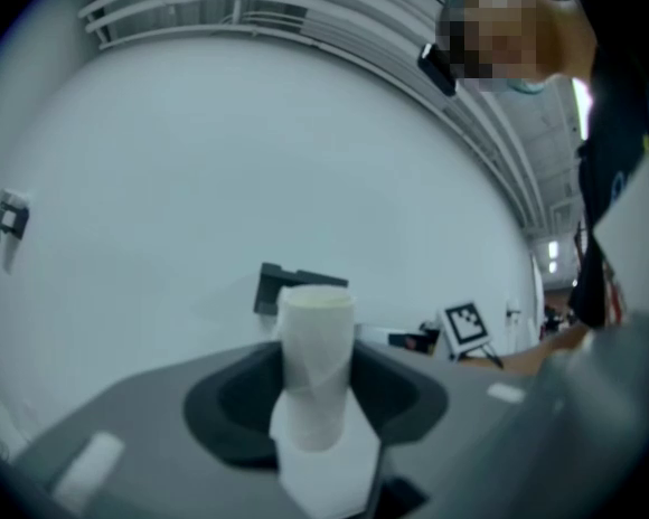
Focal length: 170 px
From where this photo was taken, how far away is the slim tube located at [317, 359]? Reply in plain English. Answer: Around 7.0 centimeters.
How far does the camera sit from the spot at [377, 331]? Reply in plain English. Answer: 21.5 centimeters.
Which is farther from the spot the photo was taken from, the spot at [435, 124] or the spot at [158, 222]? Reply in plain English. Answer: The spot at [435, 124] is further away.
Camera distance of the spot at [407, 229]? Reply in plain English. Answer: 55.1 centimeters from the camera.
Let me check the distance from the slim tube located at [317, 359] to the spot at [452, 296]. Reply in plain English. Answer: I get 74.5 centimeters.
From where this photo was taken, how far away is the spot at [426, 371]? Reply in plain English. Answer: Somewhere near 5.1 centimeters.
